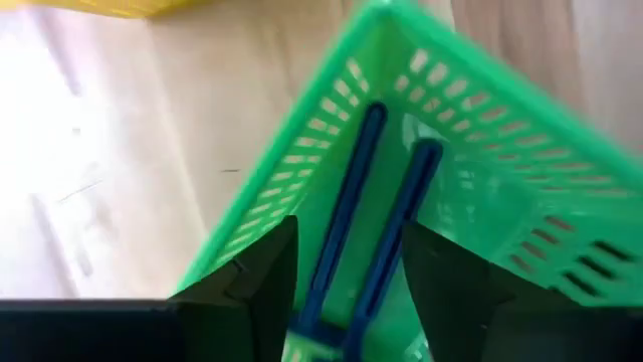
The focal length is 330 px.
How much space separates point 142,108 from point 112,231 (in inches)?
2.86

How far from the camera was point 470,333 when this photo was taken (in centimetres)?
6.6

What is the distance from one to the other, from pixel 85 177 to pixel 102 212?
0.02m

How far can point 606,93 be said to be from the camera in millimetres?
130

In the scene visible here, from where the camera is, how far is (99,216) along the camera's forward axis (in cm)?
18.2

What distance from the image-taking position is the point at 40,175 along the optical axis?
0.603 feet

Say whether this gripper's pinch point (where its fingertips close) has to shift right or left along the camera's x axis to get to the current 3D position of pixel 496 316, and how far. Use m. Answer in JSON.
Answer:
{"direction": "right", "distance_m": 0.021}

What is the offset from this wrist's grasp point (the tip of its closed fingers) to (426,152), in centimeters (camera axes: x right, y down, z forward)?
(3.3, -3.2, 2.7)

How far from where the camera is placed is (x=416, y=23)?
8.4 centimetres

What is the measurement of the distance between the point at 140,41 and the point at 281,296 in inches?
6.08

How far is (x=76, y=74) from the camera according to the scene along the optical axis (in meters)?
0.17

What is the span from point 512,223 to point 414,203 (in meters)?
0.04

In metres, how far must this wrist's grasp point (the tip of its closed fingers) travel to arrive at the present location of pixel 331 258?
0.04

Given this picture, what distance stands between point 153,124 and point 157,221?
0.05 meters

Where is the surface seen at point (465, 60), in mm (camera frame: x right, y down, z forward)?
(38, -33, 87)

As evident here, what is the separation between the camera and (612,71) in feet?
0.42

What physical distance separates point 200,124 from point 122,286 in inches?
4.15

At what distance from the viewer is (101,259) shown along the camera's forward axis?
185 millimetres

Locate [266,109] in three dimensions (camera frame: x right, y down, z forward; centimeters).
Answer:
(-2.7, -3.5, 15.4)

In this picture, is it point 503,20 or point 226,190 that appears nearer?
point 503,20

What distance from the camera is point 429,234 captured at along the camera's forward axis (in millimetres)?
91

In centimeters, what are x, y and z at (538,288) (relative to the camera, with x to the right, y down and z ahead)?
(4.2, 2.0, 6.3)

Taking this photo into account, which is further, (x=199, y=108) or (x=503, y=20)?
(x=199, y=108)

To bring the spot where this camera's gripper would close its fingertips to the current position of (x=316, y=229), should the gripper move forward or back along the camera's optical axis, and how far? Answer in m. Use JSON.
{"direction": "forward", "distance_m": 0.042}

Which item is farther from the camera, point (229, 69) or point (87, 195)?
point (87, 195)
